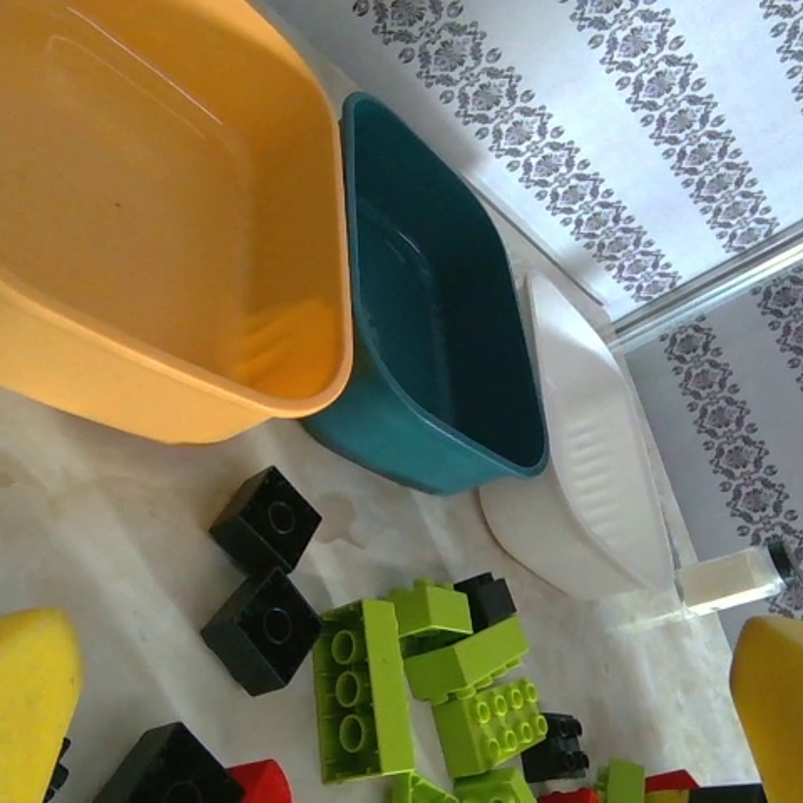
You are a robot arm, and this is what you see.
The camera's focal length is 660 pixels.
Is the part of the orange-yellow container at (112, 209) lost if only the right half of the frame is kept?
yes
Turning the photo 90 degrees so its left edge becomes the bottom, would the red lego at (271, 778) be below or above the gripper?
below
